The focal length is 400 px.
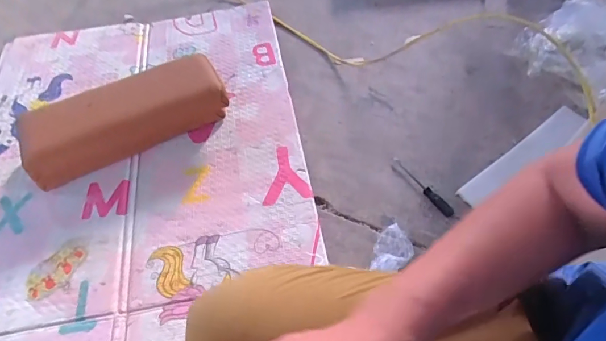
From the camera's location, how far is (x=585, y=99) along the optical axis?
88.9 cm

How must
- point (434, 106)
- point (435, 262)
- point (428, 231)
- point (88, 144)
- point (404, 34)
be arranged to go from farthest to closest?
point (404, 34), point (434, 106), point (88, 144), point (428, 231), point (435, 262)

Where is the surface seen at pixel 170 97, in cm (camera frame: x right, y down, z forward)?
(-28.6, -15.8, 85.5)

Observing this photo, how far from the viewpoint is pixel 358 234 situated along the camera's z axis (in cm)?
78.2

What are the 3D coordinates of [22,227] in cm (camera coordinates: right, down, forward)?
(-58.0, 11.7, 81.7)

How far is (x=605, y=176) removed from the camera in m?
0.27

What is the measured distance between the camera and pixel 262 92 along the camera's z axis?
99.1 centimetres

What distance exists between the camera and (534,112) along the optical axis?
3.067 feet

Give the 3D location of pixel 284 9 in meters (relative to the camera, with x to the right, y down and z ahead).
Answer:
(-0.060, -0.527, 1.292)

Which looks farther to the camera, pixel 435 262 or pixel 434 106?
pixel 434 106

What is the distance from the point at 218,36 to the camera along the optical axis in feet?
3.65

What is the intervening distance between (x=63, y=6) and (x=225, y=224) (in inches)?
40.70

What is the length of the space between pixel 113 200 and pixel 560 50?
1.10 metres

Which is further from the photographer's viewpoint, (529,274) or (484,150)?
(484,150)

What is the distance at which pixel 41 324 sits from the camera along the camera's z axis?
2.281ft

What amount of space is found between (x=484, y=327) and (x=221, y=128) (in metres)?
0.73

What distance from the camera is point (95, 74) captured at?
40.97 inches

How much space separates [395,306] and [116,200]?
2.329 feet

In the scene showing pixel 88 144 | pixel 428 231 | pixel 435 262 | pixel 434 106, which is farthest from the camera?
pixel 434 106

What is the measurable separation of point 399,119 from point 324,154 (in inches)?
8.24

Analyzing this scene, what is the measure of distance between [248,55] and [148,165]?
1.345ft

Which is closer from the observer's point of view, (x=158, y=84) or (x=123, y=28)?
(x=158, y=84)

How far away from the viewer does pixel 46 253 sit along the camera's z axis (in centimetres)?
78.1
